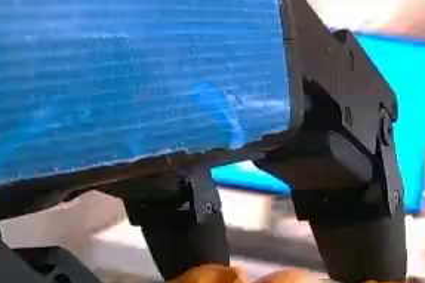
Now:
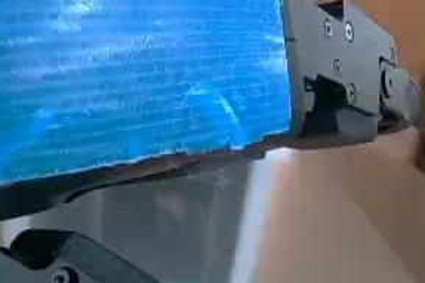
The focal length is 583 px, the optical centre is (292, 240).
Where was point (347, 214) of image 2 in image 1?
out of view
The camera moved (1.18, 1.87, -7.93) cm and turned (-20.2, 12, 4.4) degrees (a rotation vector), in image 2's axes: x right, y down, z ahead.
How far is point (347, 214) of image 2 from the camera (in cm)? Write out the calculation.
Same point in image 1: out of view, so can't triangulate
Depth by eye ≈ 231.1 cm
